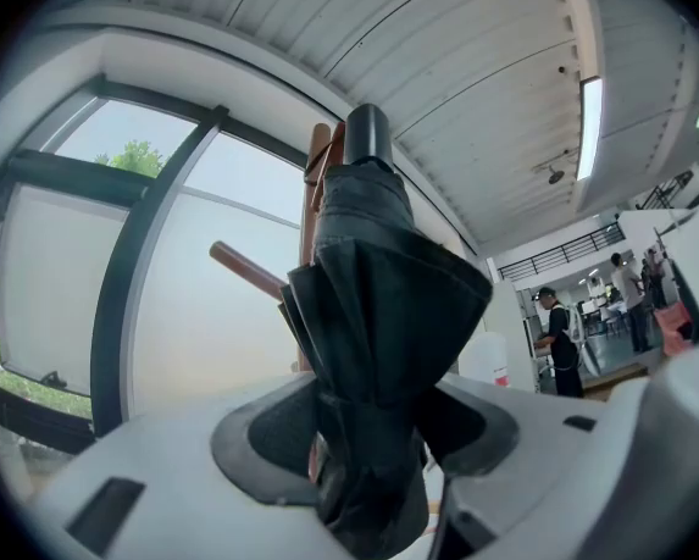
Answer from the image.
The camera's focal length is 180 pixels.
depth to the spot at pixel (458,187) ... 1.695 meters
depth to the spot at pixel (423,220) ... 1.814 meters
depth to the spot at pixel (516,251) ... 4.887 meters
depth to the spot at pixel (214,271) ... 0.639 meters
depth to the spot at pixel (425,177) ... 1.438 meters
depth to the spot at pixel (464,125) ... 1.053 meters
